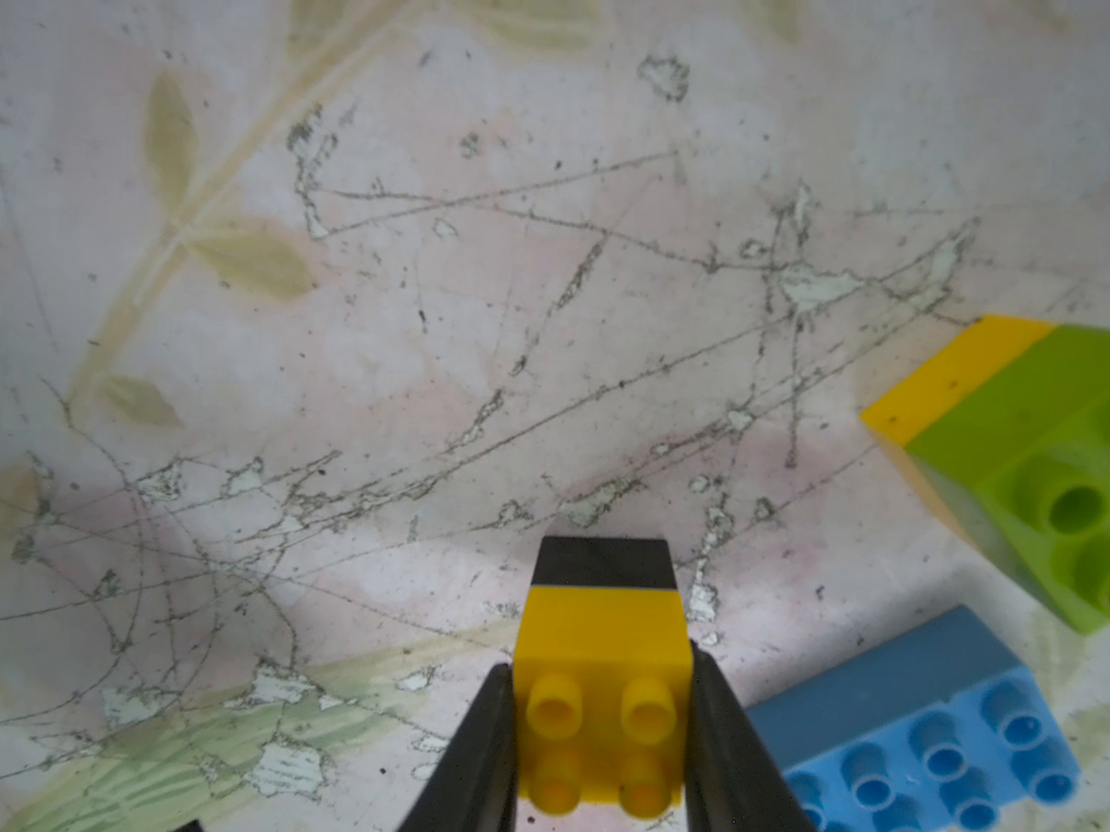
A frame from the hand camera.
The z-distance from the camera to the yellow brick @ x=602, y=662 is 8.0 cm.
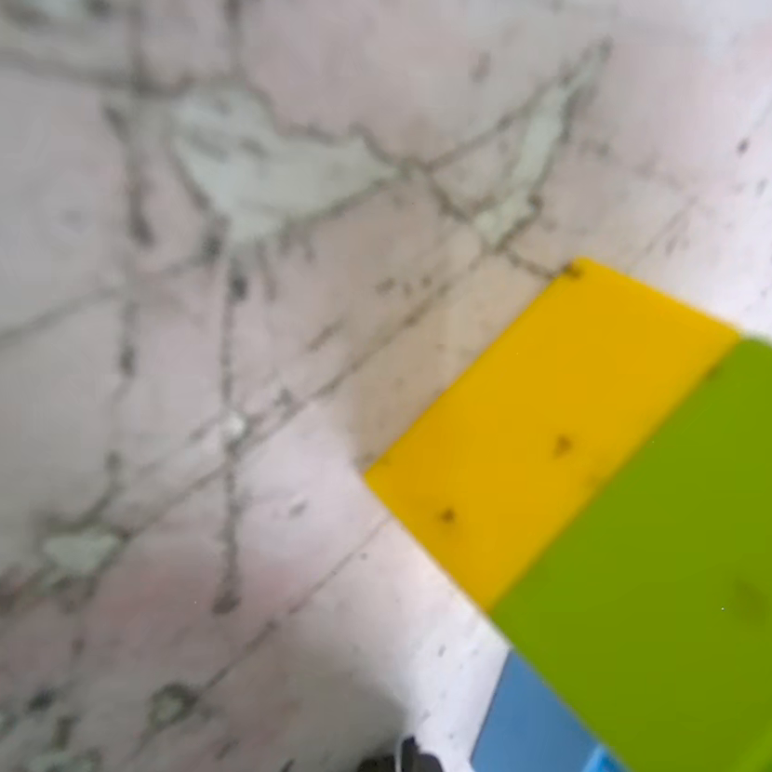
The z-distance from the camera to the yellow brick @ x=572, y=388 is 5.7 cm.
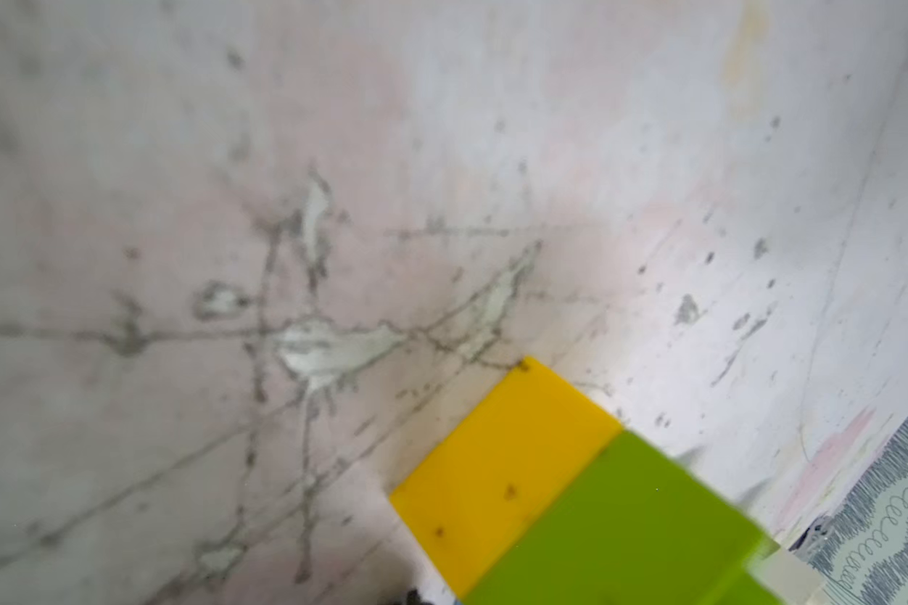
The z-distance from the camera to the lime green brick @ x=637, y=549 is 5.8 cm.
